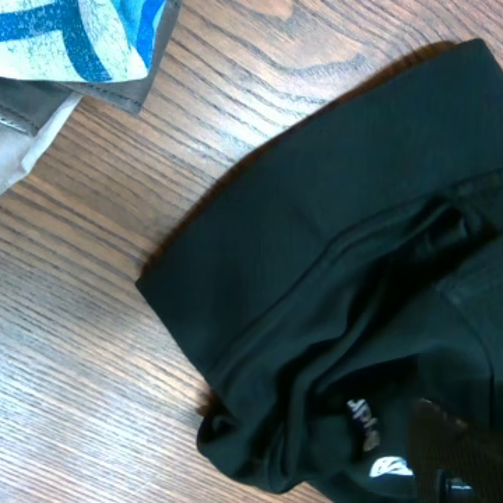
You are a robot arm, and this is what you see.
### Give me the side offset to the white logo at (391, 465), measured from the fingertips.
right 8.8 centimeters

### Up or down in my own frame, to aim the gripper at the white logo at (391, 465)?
down

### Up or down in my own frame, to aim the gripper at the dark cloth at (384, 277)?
down

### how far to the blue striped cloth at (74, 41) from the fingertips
roughly 9.4 centimeters

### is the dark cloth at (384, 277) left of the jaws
no

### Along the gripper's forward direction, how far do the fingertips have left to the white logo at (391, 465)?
roughly 6.8 centimeters

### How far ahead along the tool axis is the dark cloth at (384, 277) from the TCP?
roughly 11.6 centimeters

